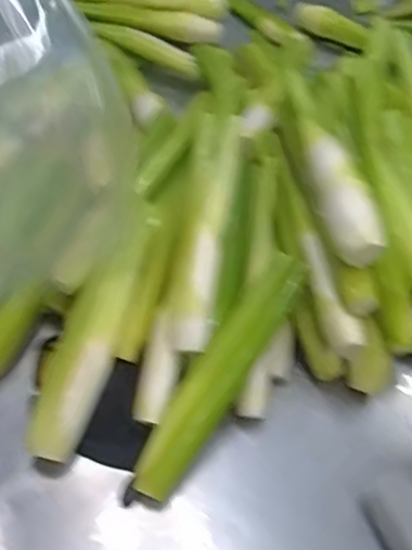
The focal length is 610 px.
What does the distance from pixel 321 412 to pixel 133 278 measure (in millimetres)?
227

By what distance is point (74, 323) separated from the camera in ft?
1.867

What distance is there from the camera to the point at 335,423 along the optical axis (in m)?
0.588

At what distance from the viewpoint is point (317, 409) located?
1.964ft

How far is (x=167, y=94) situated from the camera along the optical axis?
859 mm

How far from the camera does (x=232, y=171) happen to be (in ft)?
2.097

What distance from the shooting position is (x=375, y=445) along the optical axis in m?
0.571

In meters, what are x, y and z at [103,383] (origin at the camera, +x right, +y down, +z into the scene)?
(-0.094, 0.099, 0.551)

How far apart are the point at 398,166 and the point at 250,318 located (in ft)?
0.799

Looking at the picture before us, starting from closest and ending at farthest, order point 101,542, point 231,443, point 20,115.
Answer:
point 101,542
point 231,443
point 20,115

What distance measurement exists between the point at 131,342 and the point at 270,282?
14.6cm

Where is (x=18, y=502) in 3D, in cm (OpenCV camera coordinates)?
(-16.6, 20.2, 52.4)

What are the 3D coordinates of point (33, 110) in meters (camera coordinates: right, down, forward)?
(-0.225, -0.213, 0.821)

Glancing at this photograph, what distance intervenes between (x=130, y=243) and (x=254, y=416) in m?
0.205

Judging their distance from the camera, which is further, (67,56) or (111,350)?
(67,56)

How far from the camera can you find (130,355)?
585 mm

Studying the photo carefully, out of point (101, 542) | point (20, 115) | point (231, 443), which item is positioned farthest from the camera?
point (20, 115)

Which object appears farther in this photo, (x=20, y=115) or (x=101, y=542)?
(x=20, y=115)

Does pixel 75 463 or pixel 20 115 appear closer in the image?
pixel 75 463

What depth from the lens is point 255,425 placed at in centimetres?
58.6

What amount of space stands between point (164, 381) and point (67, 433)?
0.098 metres

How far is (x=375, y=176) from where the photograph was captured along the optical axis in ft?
1.880

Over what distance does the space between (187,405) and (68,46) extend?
1.788 ft
